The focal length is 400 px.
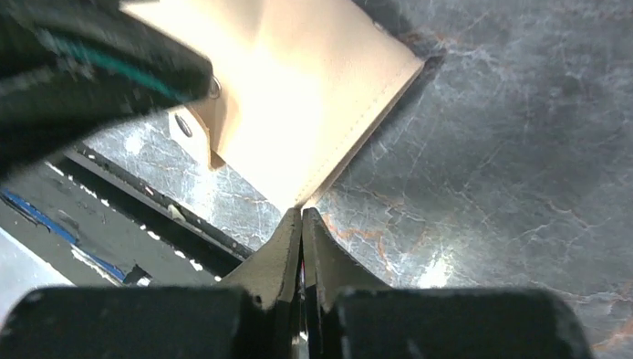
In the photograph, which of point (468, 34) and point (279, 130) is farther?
point (279, 130)

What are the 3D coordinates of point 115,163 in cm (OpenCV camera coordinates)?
(-12.1, -0.9, 23.3)

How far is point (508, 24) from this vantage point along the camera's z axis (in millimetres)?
104

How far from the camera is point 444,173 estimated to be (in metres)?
0.131

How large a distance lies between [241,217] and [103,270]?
6.03 inches

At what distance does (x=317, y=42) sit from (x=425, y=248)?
0.084 meters

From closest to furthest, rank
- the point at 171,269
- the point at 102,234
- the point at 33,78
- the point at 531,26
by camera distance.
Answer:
the point at 33,78
the point at 531,26
the point at 171,269
the point at 102,234

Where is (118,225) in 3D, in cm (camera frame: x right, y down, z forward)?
(-12.7, 2.9, 24.8)

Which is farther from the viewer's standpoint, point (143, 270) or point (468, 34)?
point (143, 270)

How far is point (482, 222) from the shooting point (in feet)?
0.436

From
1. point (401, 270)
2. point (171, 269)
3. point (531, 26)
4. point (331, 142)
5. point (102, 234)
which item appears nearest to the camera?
point (531, 26)

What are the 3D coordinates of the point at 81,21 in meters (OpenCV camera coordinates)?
(-0.041, -0.028, 0.067)

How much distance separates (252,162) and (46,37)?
86 millimetres

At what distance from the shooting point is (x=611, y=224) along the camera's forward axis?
0.115m

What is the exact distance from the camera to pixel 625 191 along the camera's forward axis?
10.9 centimetres

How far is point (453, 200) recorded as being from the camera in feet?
0.440

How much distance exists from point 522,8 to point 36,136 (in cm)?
12.0

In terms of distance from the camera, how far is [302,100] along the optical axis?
12.6 cm

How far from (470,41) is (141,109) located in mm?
89

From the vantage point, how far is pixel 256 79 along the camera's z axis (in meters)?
0.130

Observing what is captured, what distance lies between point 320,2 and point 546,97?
0.227 ft

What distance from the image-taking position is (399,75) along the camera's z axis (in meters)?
0.112

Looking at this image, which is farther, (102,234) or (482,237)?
(102,234)
